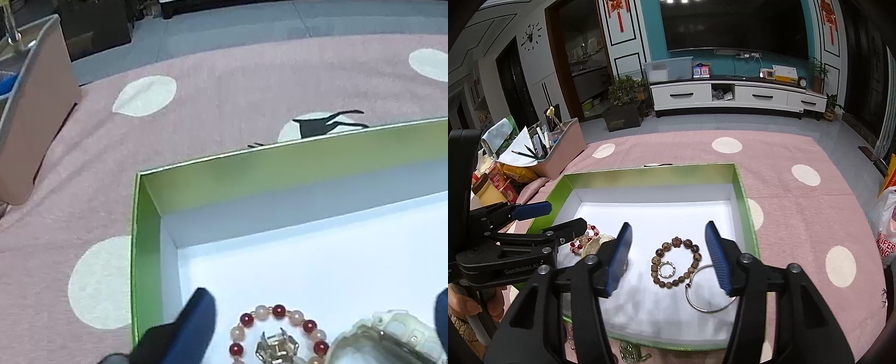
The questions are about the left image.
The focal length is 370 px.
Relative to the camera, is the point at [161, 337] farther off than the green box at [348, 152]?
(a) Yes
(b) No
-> b
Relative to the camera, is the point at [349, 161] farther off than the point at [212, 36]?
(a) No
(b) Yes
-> a
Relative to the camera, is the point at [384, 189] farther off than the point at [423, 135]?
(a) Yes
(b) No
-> a
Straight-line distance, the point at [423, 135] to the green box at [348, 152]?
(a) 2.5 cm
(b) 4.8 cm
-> b
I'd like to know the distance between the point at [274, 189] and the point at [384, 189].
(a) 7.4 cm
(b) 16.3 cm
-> a
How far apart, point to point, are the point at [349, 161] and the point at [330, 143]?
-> 2.0 cm
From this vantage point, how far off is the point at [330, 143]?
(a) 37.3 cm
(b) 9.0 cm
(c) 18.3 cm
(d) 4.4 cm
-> c
